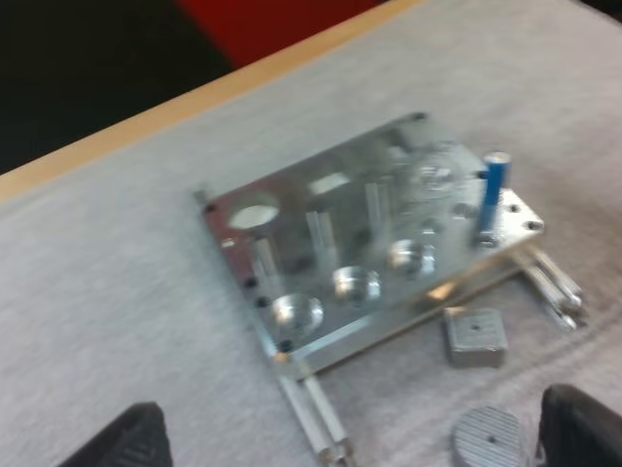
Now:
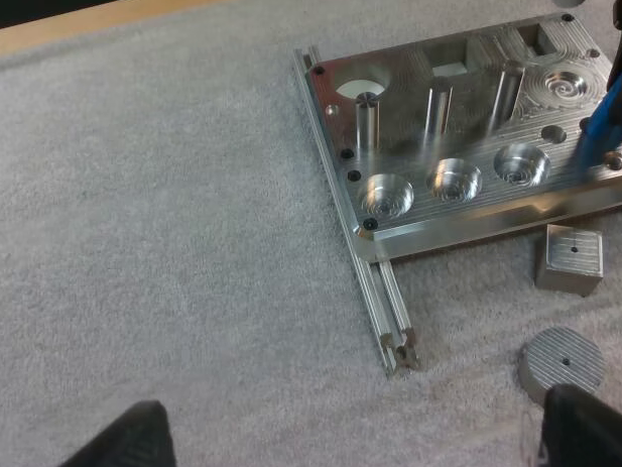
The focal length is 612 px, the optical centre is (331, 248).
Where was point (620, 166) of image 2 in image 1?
[497, 241]
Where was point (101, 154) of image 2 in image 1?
[16, 328]
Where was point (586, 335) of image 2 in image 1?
[505, 407]
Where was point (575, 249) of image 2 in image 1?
[476, 327]
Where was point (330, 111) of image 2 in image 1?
[229, 243]
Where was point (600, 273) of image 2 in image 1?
[503, 345]
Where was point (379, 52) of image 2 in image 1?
[265, 180]
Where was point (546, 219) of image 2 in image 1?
[446, 302]
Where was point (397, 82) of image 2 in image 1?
[285, 204]
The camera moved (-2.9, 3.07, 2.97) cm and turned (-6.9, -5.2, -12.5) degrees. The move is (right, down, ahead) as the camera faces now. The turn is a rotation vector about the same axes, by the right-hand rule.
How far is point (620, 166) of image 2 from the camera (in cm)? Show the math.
Same point in image 1: (497, 241)
Lens distortion: small
Without the rotation = (497, 241) rotated by (6.9, 5.2, 12.5) degrees = (565, 210)
Parallax in x = 565 - 620 = -55 px
Pixels from centre = 565 - 331 = 234 px
Depth = (focal length * move right - pixels from centre * move ahead) / parallax = (612 * (-2.9) - 234 * 2.97) / (-55) = (-1774.8 - 694.98) / (-55) = -2469.78 / (-55) = 44.9 cm
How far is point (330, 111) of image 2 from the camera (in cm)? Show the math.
Same point in image 1: (229, 243)
Lens distortion: small
Without the rotation = (229, 243) rotated by (6.9, 5.2, 12.5) degrees = (296, 154)
Parallax in y = 154 - 111 = 43 px
Pixels from centre = 154 - 248 = -94 px
Depth = (focal length * move down - pixels from centre * move ahead) / parallax = (612 * 3.07 - (-94) * 2.97) / 43 = (1878.84 - (-279.18)) / 43 = 2158.02 / 43 = 50.2 cm
